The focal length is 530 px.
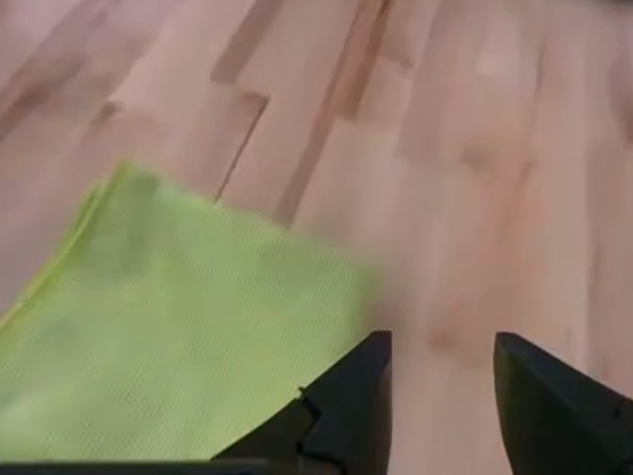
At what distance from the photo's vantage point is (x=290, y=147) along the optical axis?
1.090 feet

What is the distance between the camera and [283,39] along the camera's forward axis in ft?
1.276

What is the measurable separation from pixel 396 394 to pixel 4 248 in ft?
0.668

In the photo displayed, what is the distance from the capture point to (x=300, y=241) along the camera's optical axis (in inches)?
11.59

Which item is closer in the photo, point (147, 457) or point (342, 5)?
point (147, 457)

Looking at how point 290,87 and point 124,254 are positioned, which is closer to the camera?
point 124,254

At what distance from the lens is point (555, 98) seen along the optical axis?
38.3 centimetres

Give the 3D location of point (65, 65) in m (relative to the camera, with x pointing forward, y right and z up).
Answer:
(0.353, -0.151, 0.105)

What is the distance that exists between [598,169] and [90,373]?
12.98 inches

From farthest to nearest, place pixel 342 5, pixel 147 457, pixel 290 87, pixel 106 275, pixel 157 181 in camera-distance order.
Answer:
pixel 342 5, pixel 290 87, pixel 157 181, pixel 106 275, pixel 147 457

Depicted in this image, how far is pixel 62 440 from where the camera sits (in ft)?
0.760

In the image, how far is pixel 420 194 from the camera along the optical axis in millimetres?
320

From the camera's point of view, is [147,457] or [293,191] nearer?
[147,457]

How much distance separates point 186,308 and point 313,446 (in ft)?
0.711

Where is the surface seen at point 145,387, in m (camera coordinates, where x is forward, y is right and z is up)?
(0.246, -0.075, -0.068)

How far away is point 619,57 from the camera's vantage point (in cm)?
42.1

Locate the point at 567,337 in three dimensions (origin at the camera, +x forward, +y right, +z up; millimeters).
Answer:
(273, 139, -55)

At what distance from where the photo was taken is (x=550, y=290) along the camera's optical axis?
0.948ft

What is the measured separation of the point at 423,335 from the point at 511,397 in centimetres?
18.4

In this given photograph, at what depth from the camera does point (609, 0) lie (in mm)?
469

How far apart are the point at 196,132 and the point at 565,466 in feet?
0.988

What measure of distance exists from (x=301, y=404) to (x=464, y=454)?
0.635 feet

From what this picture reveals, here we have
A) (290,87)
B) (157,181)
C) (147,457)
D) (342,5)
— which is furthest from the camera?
(342,5)
